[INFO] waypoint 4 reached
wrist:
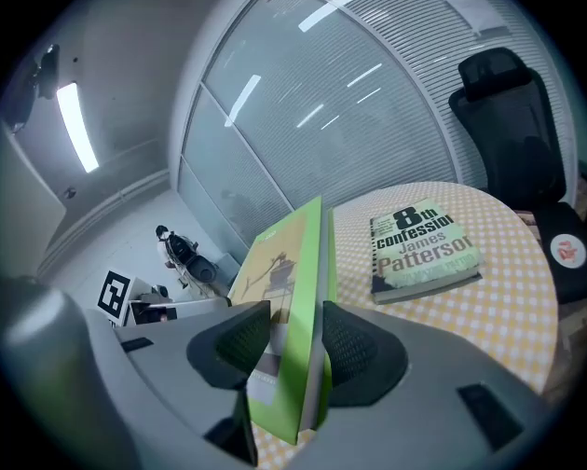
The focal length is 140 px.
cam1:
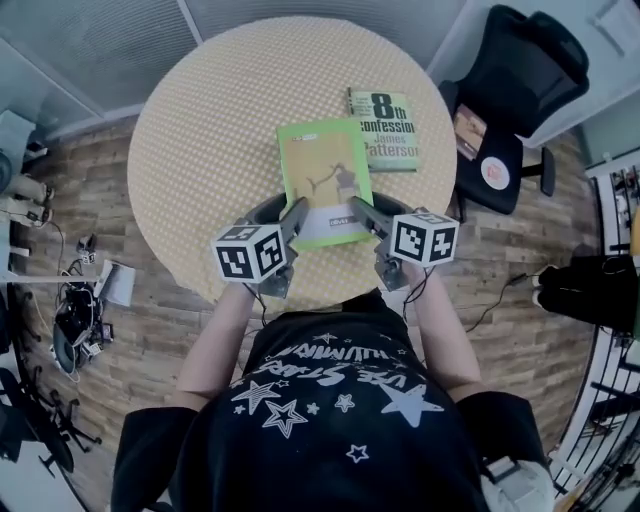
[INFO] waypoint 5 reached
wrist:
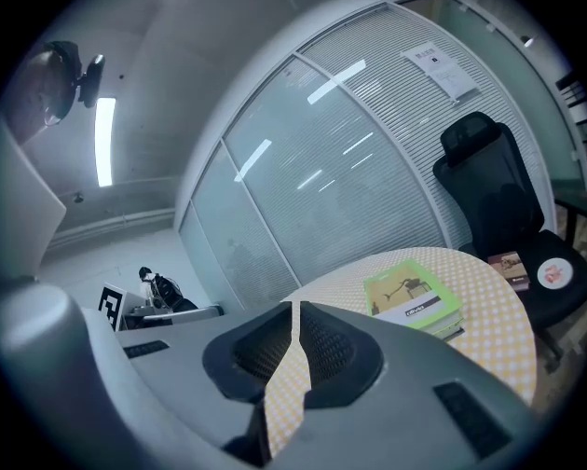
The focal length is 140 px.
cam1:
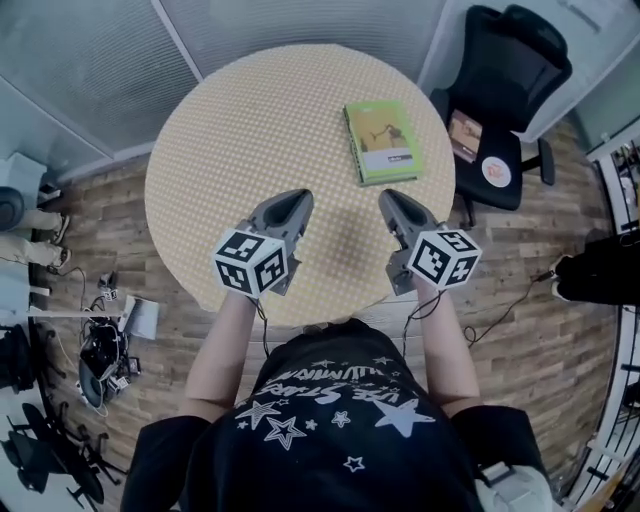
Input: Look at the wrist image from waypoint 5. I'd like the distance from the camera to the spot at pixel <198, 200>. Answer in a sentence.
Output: Measured from the camera, the spot at pixel <198, 200> is 171.8 cm away.
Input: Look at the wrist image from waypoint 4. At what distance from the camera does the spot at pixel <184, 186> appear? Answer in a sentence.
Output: Along the camera's viewing axis, the spot at pixel <184, 186> is 197.1 cm out.
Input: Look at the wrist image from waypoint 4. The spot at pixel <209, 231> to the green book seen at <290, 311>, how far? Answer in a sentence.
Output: The straight-line distance between the spot at pixel <209, 231> and the green book seen at <290, 311> is 279.2 cm.
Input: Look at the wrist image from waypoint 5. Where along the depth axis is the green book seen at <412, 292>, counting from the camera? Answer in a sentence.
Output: By my estimate, the green book seen at <412, 292> is 22.6 cm from the camera.
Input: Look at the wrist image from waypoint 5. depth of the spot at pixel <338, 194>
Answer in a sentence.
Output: The distance between the lens and the spot at pixel <338, 194> is 85.4 cm.
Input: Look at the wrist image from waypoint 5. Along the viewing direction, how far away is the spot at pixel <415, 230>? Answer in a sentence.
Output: The estimated depth of the spot at pixel <415, 230> from the camera is 67.0 cm.
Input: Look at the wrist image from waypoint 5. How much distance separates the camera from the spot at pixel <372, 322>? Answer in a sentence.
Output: The z-distance from the camera to the spot at pixel <372, 322> is 6.7 cm.
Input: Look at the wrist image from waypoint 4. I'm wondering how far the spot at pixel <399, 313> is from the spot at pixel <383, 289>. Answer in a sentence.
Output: The Euclidean distance from the spot at pixel <383, 289> to the spot at pixel <399, 313> measures 4.4 cm.
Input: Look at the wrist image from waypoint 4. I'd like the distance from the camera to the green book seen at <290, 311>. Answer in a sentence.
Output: From where the picture was taken, the green book seen at <290, 311> is about 10.6 cm away.
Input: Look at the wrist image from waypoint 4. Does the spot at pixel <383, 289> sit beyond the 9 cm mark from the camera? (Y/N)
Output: Y
